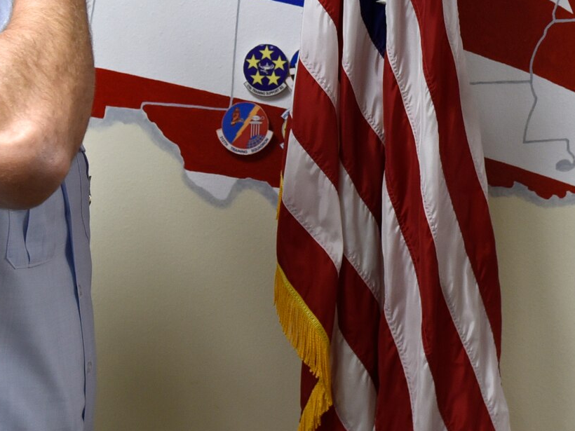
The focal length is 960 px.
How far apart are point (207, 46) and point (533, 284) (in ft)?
2.60

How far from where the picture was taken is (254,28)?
6.12 feet

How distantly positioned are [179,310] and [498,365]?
636mm

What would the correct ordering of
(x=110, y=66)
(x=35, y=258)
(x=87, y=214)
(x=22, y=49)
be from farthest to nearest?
(x=110, y=66) > (x=87, y=214) > (x=35, y=258) > (x=22, y=49)

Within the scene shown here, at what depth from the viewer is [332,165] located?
5.50 feet

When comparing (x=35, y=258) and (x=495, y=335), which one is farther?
(x=495, y=335)

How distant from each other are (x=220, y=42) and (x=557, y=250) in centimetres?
78

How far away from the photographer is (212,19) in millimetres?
1873

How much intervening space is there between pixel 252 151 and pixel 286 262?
28 centimetres

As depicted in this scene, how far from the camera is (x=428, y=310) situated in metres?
1.67

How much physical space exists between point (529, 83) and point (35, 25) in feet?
3.47

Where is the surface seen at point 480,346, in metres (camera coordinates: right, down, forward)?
(0.35, 0.24, 1.71)

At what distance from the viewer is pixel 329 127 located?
1.67m

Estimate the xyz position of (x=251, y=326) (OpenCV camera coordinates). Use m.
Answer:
(-0.07, 0.22, 1.94)

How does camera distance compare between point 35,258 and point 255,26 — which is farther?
point 255,26

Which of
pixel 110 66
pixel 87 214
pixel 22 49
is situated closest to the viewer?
pixel 22 49

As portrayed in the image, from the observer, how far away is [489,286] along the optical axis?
172cm

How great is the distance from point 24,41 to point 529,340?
1199 millimetres

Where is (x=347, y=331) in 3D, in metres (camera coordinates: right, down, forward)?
(0.11, 0.21, 1.72)

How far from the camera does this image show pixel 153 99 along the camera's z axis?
1907 mm

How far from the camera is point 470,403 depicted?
169 cm

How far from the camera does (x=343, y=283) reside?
1.72m
